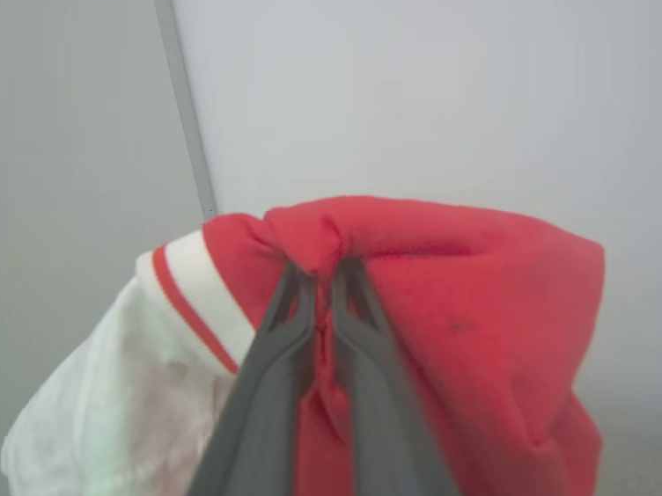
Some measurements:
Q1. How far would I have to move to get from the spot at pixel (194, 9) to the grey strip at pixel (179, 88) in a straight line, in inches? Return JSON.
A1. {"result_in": 4.5}

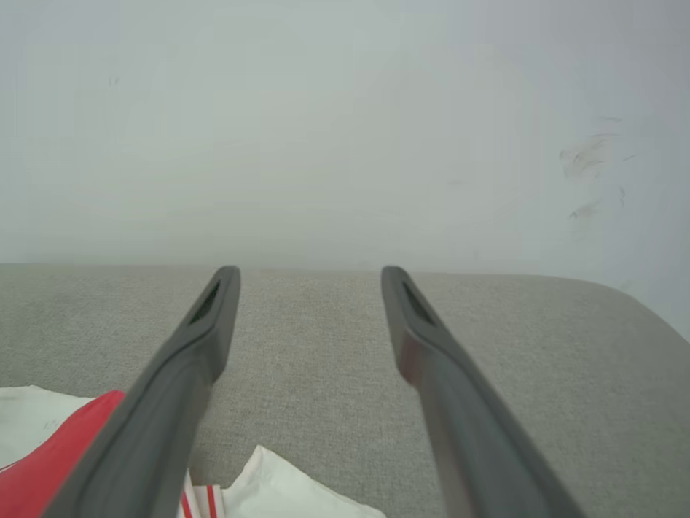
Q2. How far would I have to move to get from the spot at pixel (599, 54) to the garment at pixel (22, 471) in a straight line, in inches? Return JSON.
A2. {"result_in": 29.8}

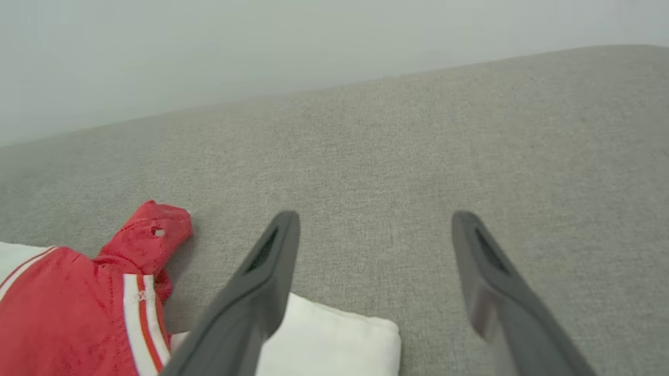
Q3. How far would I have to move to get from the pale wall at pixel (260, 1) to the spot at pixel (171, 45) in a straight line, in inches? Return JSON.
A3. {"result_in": 6.2}

